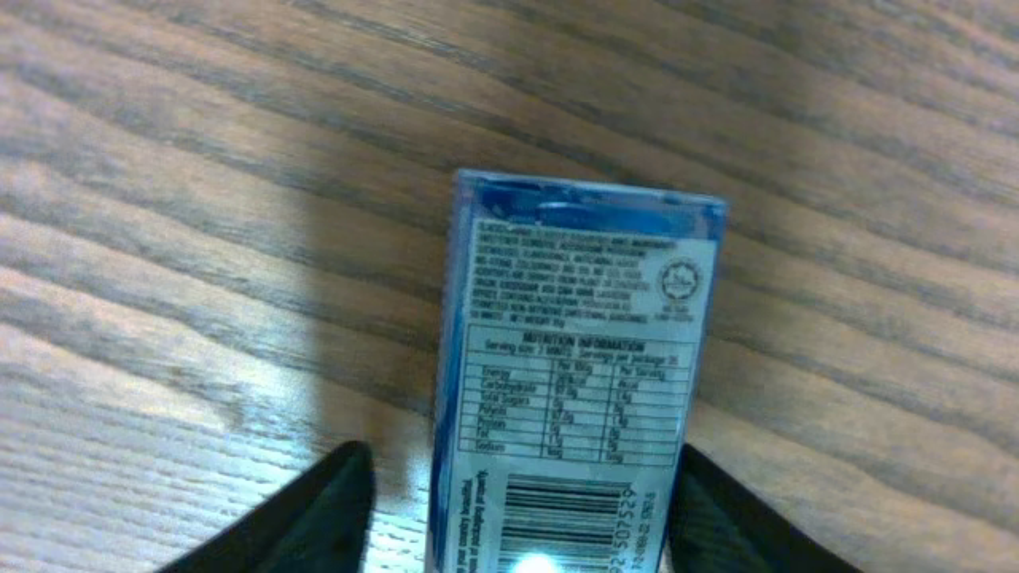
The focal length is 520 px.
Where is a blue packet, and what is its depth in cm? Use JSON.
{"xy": [581, 268], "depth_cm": 7.2}
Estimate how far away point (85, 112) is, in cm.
8.8
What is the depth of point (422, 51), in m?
0.09
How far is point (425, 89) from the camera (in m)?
0.09
